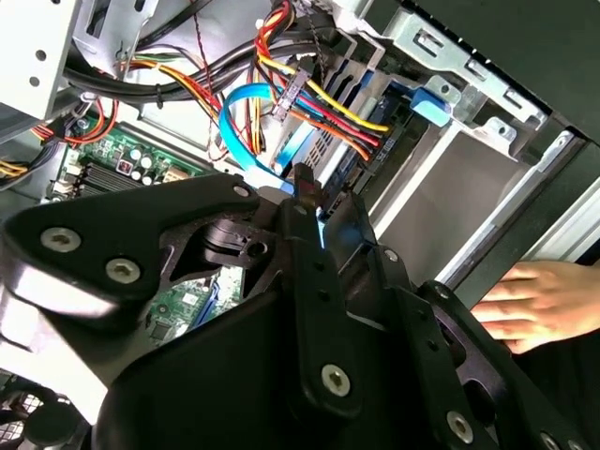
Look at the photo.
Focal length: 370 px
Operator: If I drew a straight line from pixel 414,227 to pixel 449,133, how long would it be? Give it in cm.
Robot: 11.0
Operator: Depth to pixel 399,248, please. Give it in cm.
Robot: 27.7
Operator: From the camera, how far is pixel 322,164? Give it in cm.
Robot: 18.8
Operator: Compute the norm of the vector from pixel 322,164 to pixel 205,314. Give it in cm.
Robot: 25.1
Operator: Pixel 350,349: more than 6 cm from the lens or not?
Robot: Yep
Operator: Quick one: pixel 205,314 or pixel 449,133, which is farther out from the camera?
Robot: pixel 205,314
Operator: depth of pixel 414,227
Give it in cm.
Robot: 27.1
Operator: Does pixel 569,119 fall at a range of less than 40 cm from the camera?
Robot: Yep
